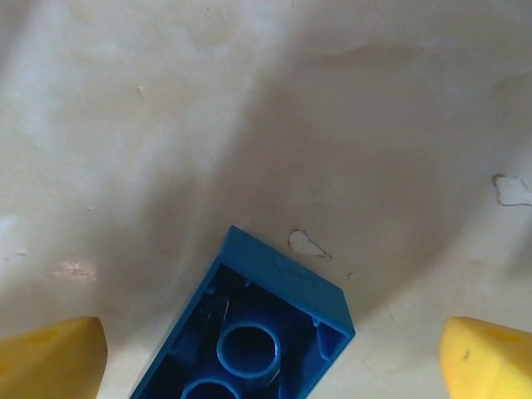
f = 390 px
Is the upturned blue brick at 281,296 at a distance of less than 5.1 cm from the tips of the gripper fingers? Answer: yes
